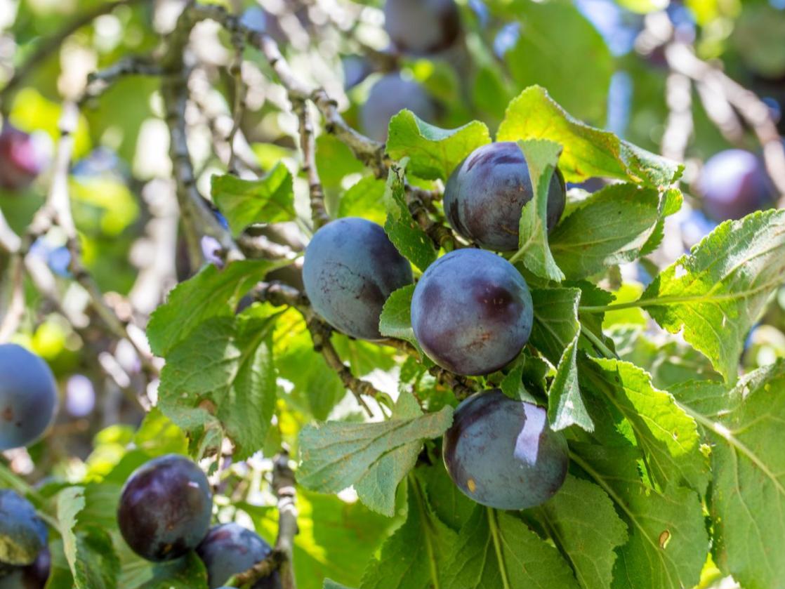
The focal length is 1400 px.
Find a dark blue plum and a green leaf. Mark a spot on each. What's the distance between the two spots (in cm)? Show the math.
Dark blue plum: at (472, 312), depth ≈ 34.3 cm
Green leaf: at (783, 479), depth ≈ 34.0 cm
Offset across the image ≈ 8.6 cm
Depth offset = 34.3 - 34.0 = 0.3 cm
Straight-line distance = √(offset across the image² + depth offset²) = √(8.6² + 0.3²) = 8.6 cm
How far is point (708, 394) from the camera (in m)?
0.37
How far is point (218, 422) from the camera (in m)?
0.42
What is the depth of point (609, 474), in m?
0.37
